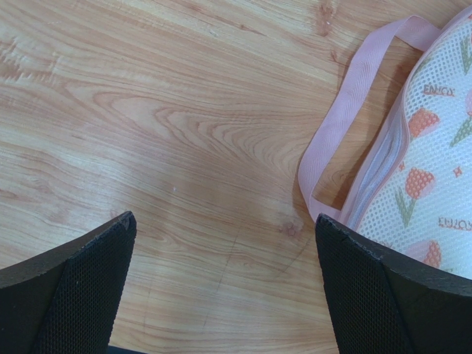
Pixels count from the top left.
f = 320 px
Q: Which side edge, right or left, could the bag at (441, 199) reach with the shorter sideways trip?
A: right
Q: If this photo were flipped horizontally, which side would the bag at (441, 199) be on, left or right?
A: left
